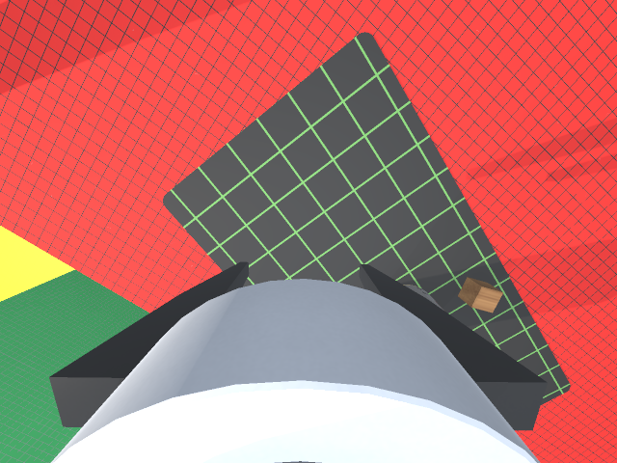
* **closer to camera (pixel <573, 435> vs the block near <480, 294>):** block near <480, 294>
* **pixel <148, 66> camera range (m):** 0.219
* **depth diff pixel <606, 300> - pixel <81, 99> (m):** 0.060
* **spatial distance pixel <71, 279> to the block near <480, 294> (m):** 0.860
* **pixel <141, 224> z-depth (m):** 0.255
